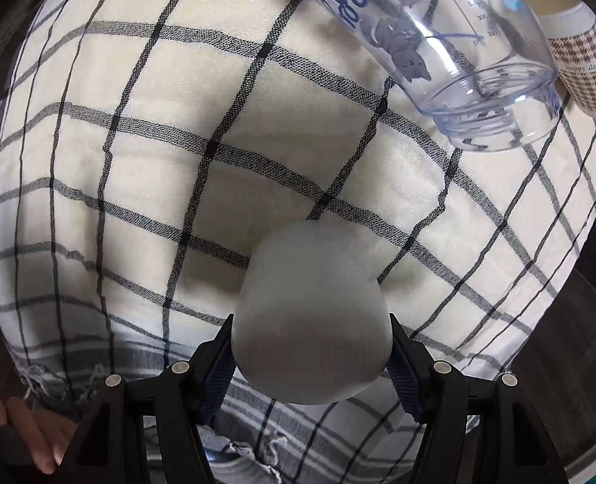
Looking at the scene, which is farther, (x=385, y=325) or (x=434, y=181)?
(x=434, y=181)

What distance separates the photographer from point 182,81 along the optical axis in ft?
0.286

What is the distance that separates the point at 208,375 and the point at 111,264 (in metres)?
0.117

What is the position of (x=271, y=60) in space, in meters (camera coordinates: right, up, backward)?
(-0.012, 0.078, -0.085)

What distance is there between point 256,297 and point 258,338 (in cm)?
1.6

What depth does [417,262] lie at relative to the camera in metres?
0.133

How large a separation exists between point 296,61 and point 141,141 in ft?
0.271

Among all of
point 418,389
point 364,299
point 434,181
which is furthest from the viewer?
point 434,181

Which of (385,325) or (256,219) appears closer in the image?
(385,325)

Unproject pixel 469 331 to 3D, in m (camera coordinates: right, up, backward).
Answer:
(0.149, -0.076, -0.167)

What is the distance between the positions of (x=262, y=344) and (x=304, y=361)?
0.051 ft

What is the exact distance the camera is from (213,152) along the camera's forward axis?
104 millimetres

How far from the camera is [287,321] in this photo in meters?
0.080

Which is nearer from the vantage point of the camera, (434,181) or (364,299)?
(364,299)

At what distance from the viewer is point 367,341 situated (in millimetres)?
82

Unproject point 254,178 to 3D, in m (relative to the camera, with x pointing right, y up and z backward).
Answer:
(-0.020, 0.029, -0.111)

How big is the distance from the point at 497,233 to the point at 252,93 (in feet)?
0.537

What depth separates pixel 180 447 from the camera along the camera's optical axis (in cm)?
4.0

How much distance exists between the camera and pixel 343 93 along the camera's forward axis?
3.64 inches

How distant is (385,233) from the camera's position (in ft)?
0.406

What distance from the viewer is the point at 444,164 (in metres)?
0.106

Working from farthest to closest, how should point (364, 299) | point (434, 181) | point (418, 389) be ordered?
point (434, 181) → point (364, 299) → point (418, 389)
